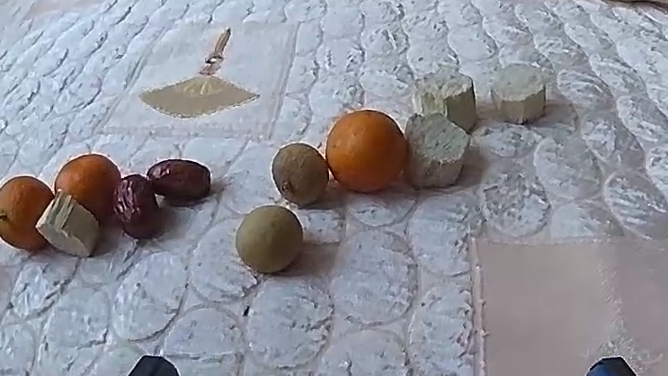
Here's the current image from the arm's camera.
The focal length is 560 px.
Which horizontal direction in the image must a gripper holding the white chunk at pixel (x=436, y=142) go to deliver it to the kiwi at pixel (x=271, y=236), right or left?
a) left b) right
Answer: a)
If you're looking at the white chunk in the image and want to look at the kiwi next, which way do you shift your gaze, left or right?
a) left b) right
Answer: a)
